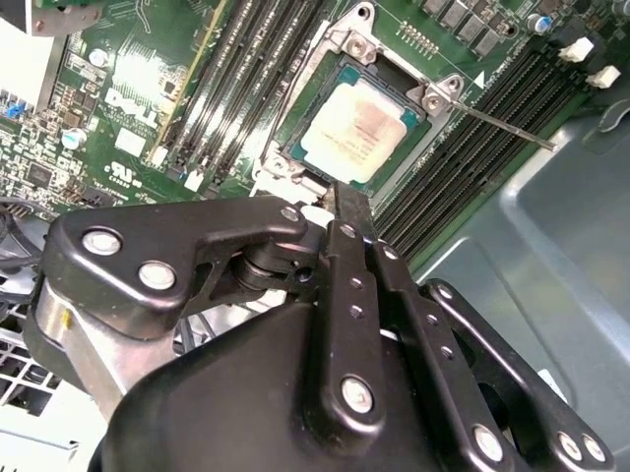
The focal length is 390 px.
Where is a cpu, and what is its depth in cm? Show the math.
Position in the image: (366, 131)
Opposite edges: (326, 172), (383, 94)
Size in the image = sqrt((383 - 326)**2 + (172 - 94)**2) = 97 px
True size ~ 4.8 cm
Distance = focal length * true size / size in the image = 390 * 4.8 / 97 = 19.3 cm
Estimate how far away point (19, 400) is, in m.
0.21
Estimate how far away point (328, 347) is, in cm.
6.9
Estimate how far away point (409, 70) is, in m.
0.18
